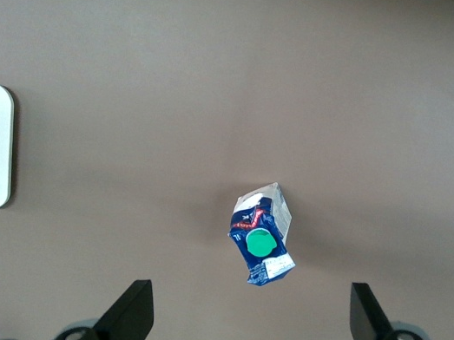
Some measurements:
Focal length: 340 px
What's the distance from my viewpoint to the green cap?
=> Approximately 39.0 centimeters.
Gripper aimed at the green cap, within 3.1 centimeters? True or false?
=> False
